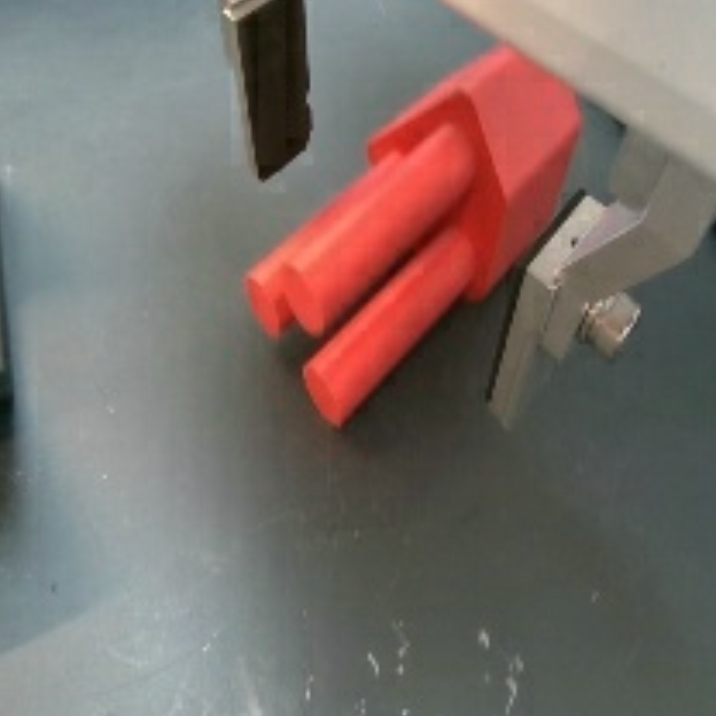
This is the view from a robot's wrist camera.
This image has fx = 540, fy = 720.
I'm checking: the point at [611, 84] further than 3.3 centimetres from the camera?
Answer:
yes
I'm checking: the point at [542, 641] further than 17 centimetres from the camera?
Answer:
no
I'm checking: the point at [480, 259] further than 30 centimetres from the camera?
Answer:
no
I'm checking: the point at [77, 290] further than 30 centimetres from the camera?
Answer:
no
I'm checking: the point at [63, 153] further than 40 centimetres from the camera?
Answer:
no
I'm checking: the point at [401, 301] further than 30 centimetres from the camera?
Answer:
no
